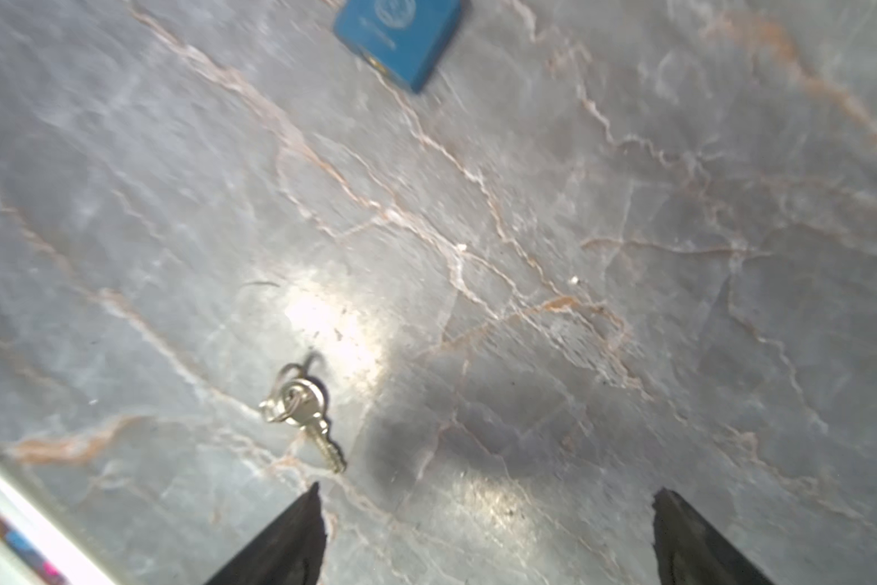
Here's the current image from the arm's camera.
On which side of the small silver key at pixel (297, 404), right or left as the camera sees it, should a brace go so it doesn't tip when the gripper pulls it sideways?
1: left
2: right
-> 2
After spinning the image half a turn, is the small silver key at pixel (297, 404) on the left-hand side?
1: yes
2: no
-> 2
